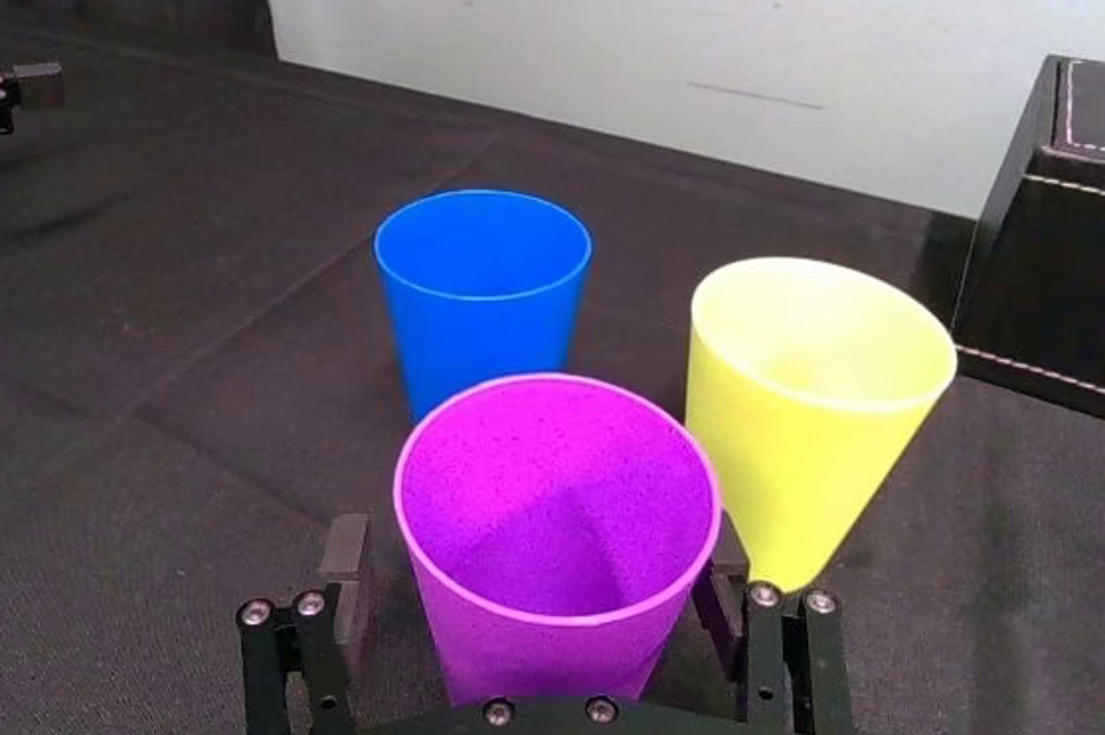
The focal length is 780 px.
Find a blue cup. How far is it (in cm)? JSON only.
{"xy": [483, 265], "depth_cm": 27.1}
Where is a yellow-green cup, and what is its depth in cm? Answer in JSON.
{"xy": [817, 364], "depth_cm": 22.9}
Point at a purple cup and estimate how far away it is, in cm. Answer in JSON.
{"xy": [558, 510], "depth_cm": 18.8}
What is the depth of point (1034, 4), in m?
0.558
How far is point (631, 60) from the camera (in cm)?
74.6
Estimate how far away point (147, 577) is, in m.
0.227
